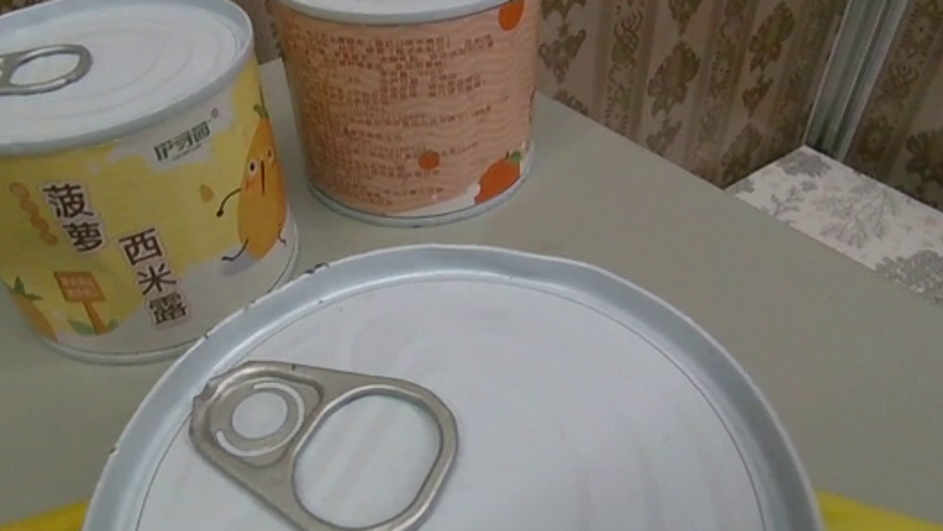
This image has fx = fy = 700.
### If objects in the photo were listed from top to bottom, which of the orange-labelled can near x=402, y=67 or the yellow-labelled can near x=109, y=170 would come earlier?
the orange-labelled can

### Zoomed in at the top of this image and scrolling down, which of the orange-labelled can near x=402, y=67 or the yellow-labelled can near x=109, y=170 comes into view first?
the orange-labelled can

